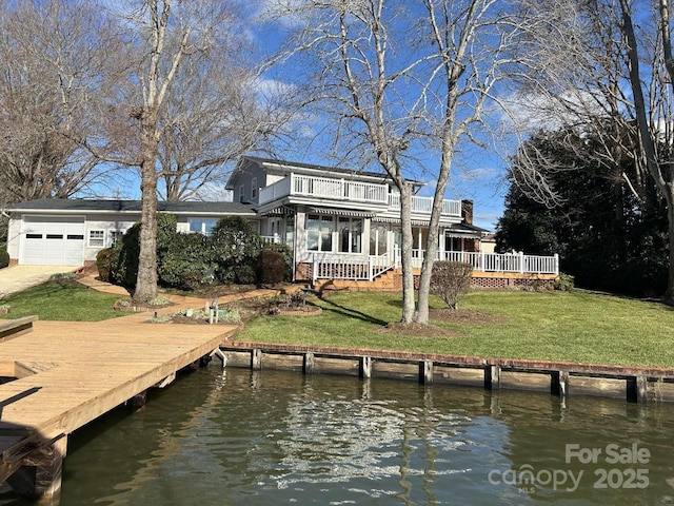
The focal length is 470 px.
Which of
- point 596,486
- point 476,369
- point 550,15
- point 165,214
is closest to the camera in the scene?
point 596,486

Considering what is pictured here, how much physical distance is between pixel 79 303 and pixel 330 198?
1169 cm

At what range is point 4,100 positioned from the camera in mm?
26766

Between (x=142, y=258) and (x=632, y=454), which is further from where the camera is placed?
(x=142, y=258)

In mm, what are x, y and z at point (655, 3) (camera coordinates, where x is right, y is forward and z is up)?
(13079, 19406, 10225)

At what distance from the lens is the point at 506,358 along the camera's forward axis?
33.7 feet

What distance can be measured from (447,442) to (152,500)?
3.93 meters

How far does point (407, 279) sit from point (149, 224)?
33.1ft

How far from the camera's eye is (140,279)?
17.5 metres

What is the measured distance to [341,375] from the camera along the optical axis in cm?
1064

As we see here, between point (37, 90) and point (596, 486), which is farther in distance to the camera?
point (37, 90)

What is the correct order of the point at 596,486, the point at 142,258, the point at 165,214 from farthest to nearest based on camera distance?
the point at 165,214, the point at 142,258, the point at 596,486

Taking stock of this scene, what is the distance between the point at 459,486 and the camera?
5344 millimetres

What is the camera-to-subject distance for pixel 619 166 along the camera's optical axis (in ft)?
78.5

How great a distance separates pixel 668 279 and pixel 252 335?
1997cm

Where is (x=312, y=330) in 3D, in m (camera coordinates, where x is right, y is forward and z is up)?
(-0.69, 13.16, -2.15)

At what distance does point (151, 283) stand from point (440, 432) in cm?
1343

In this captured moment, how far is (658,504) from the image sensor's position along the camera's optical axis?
5.04m

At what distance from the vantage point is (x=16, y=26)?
89.2 feet

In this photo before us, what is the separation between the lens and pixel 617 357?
10.5 metres

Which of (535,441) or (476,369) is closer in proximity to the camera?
(535,441)

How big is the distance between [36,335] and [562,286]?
21.6 meters

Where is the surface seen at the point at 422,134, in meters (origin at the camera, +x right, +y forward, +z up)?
(2.25, 12.38, 3.10)
